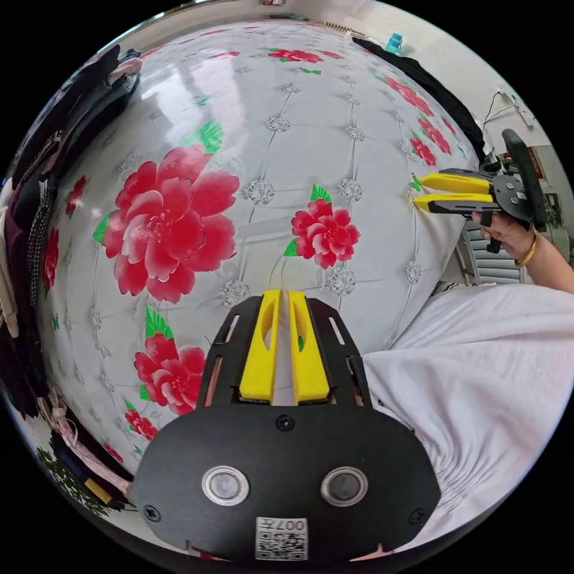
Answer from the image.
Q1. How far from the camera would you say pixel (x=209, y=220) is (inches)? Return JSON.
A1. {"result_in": 6.2}

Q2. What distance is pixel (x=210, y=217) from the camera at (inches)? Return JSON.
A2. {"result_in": 6.2}

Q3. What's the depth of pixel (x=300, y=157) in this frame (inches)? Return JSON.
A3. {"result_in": 6.5}

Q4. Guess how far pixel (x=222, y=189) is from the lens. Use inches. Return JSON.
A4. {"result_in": 6.2}

